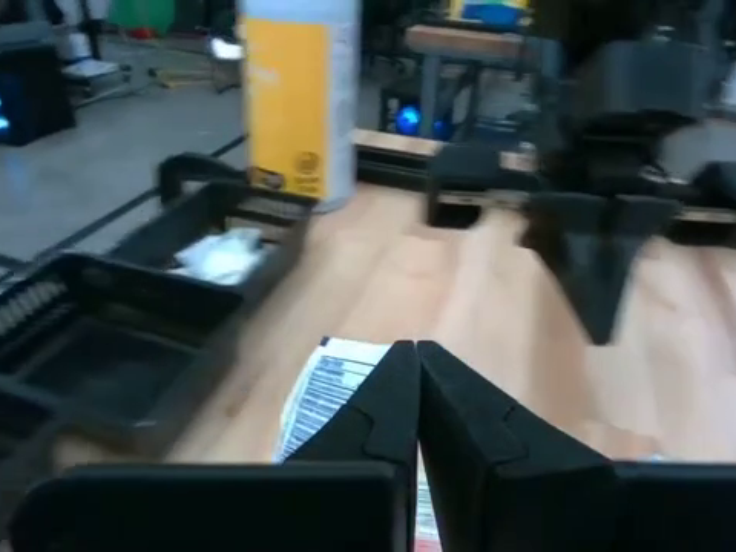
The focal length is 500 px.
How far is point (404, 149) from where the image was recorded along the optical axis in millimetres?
691

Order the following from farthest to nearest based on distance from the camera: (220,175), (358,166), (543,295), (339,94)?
(358,166), (220,175), (339,94), (543,295)

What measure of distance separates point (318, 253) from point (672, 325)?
307mm

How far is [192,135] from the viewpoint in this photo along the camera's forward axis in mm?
3131

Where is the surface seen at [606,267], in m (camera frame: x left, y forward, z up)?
(-0.124, 0.256, 0.004)

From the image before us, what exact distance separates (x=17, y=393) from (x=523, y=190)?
27.4 centimetres

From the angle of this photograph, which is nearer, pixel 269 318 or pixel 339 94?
pixel 269 318

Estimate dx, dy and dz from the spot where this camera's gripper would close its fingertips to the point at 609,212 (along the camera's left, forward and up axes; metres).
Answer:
(-0.115, 0.149, 0.053)

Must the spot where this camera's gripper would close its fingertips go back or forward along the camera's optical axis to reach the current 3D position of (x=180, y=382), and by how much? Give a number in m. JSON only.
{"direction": "forward", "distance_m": 0.145}

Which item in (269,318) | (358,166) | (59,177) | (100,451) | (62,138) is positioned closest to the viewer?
(100,451)

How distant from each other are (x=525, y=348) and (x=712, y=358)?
0.14m

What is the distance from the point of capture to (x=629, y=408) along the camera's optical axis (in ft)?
1.05

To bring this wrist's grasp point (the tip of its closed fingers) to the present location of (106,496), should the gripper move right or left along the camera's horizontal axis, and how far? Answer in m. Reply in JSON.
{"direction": "left", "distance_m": 0.030}

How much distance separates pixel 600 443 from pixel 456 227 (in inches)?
6.21

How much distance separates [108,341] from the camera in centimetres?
35.1

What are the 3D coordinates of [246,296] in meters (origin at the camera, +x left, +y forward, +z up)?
(0.077, 0.313, -0.013)

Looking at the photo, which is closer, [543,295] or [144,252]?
[144,252]

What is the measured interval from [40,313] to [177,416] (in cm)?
14.7

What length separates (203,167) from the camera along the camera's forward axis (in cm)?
52.8

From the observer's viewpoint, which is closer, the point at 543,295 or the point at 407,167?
the point at 543,295

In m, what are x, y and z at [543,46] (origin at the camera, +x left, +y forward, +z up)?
(-0.098, 0.276, 0.128)

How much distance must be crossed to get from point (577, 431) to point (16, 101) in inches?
137.88

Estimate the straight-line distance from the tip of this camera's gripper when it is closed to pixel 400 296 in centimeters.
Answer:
30.5

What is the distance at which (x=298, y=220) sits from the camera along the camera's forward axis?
406mm

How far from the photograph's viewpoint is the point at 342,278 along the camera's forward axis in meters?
0.43

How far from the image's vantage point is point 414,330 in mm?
378

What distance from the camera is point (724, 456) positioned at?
29.2 centimetres
